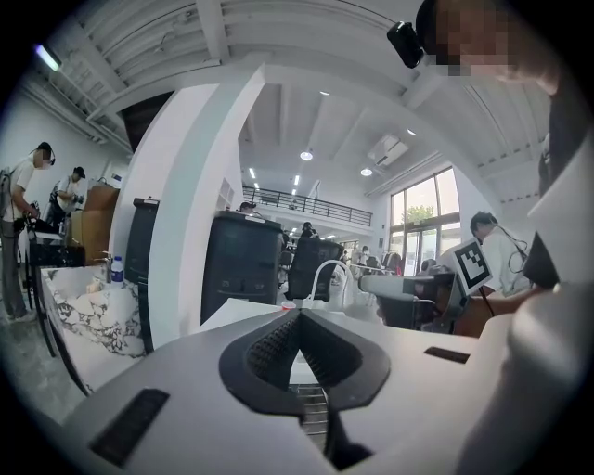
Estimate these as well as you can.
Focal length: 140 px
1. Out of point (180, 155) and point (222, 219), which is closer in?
point (180, 155)
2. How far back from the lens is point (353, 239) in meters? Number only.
7.03
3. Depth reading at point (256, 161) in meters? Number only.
5.87
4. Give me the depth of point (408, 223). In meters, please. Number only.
4.69
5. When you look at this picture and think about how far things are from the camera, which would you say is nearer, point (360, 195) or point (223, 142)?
point (223, 142)
